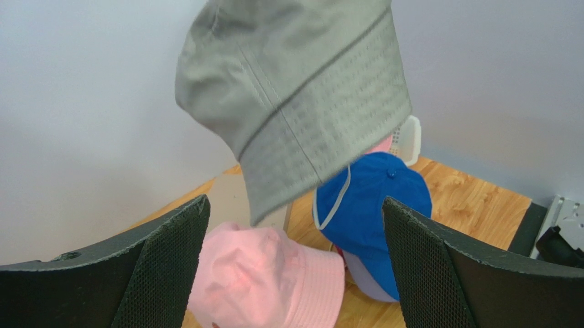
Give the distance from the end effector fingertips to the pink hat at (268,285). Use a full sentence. The Euclidean distance from the gripper fingertips to the pink hat at (268,285) is 25.7 centimetres.
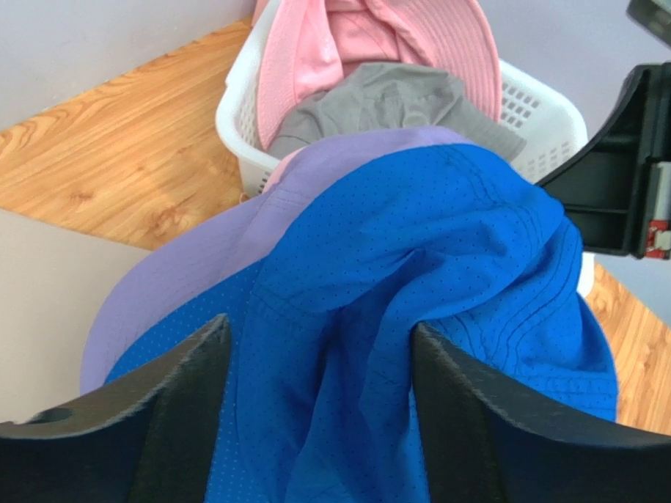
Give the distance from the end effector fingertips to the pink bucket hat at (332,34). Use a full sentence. The Euclidean distance from the gripper fingertips to the pink bucket hat at (332,34) is 41.4 centimetres.
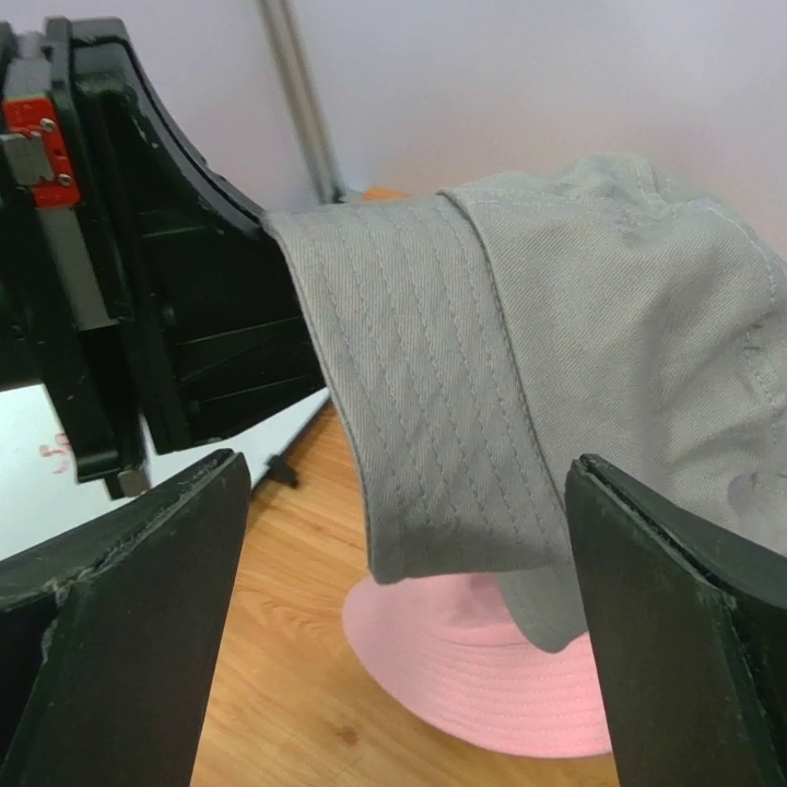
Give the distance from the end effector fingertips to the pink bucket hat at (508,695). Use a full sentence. The Euclidean distance from the gripper fingertips to the pink bucket hat at (508,695) is 30.3 centimetres.
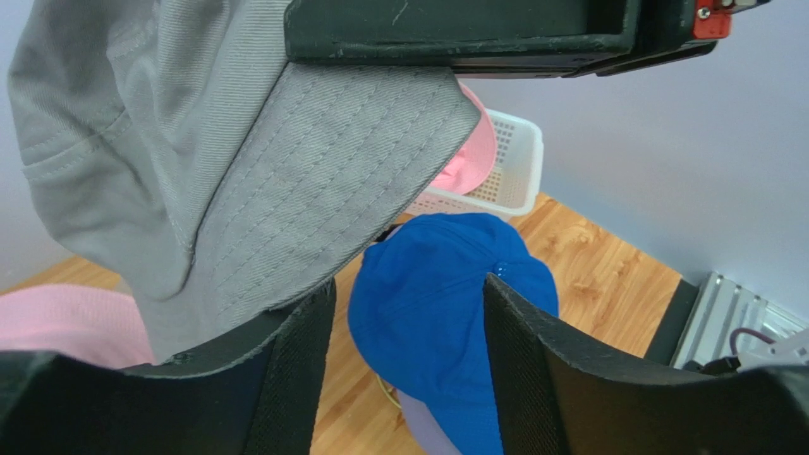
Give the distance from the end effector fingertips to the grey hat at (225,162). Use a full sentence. The Euclidean distance from the gripper fingertips to the grey hat at (225,162) is 7.2 centimetres.
